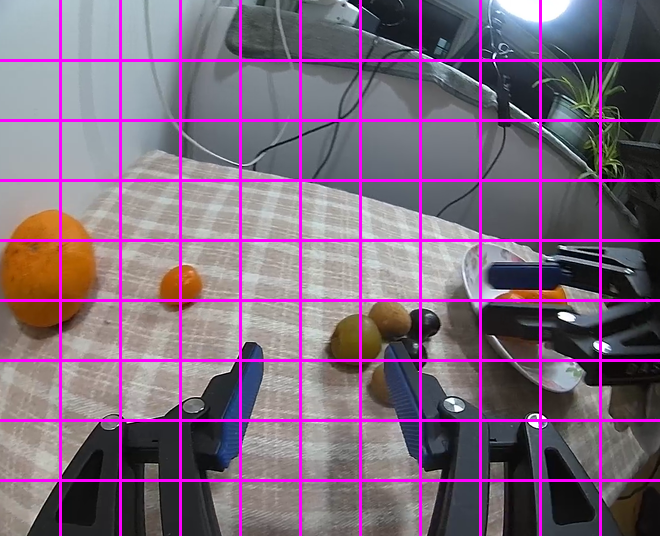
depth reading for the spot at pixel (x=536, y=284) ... 6.3 inches
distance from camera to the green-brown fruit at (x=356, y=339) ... 6.6 inches
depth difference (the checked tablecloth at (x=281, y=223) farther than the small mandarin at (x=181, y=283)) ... 3.7 inches
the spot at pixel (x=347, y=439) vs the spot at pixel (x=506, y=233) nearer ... The spot at pixel (x=347, y=439)
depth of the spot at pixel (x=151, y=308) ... 6.3 inches
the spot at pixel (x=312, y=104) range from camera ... 15.8 inches
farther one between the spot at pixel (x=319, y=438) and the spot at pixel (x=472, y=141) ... The spot at pixel (x=472, y=141)
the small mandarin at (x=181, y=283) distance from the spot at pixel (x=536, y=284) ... 9.0 inches
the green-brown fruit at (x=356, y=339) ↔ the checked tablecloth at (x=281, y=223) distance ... 5.3 inches
